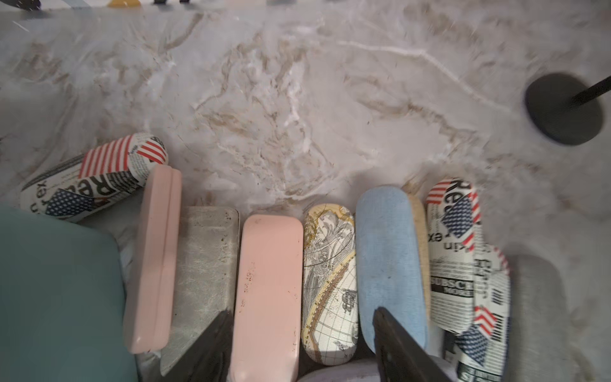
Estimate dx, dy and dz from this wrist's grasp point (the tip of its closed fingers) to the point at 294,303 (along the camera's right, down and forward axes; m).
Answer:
(-0.008, 0.054, 0.132)

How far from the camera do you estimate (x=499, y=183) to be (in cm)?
30.6

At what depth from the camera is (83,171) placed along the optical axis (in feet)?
0.77

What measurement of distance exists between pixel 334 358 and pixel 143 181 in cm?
27.8

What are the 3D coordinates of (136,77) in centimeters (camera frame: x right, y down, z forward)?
(-23.3, -16.0, 30.2)

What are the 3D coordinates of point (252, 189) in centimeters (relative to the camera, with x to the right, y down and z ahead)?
(-6.5, -1.1, 27.9)

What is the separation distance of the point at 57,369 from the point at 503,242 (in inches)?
18.12

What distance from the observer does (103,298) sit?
19.7 cm

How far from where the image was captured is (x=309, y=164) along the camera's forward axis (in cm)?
29.2

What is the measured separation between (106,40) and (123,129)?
14.1cm

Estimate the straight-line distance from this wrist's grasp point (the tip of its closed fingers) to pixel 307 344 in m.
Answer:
0.16

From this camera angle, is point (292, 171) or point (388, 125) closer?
point (292, 171)

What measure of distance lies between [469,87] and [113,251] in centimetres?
53.0

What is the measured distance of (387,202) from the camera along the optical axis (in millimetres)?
222

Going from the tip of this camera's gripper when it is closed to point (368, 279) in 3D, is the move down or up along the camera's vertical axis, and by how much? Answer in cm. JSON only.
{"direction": "down", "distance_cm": 2.6}

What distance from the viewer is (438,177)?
0.988 feet

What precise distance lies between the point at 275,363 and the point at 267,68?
0.35 meters

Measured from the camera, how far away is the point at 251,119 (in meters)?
0.30

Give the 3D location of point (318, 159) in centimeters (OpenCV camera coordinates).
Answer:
(2.2, -5.1, 29.4)

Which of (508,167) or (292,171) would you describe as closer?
(292,171)

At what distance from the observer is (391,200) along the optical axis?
22.2 cm

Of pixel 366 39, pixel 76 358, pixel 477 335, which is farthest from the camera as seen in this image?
pixel 366 39

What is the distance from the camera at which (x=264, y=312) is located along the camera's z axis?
0.22 meters

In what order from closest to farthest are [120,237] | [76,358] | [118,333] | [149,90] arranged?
[76,358]
[118,333]
[120,237]
[149,90]

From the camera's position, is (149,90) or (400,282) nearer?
(400,282)

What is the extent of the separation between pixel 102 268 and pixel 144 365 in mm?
108

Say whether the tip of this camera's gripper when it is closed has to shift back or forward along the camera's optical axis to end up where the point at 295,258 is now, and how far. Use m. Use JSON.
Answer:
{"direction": "forward", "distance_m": 0.143}
